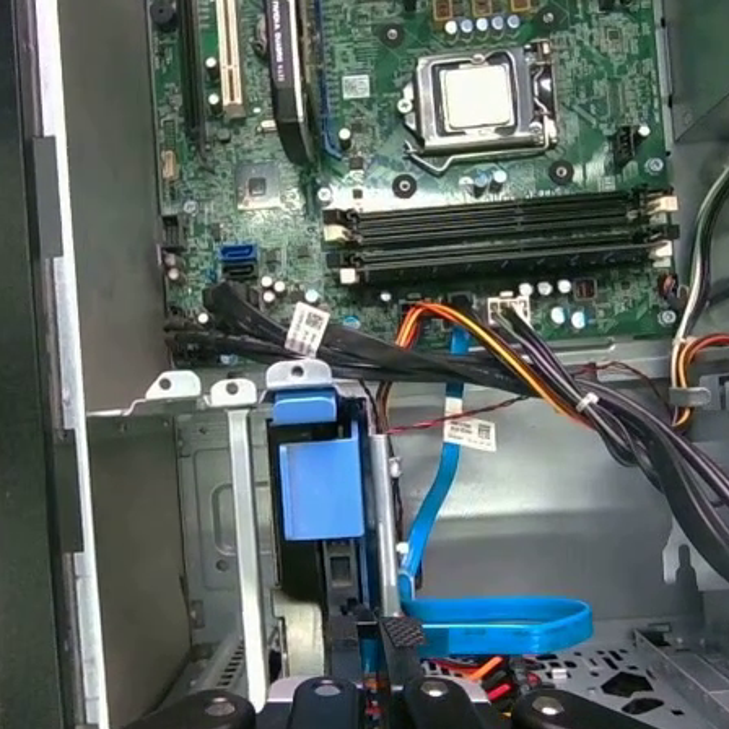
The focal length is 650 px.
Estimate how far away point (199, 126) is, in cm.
32.0
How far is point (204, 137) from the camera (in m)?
0.32
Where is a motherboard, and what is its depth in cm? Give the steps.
Position in the image: (370, 158)
Endpoints: (158, 170), (667, 170)
Size in the image = 667 - 158 = 509 px
Actual size ~ 24.7 cm
Depth = focal length * actual size / size in the image = 650 * 24.7 / 509 = 31.5 cm
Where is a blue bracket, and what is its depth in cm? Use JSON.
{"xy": [323, 484], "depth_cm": 17.5}
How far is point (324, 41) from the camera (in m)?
0.32
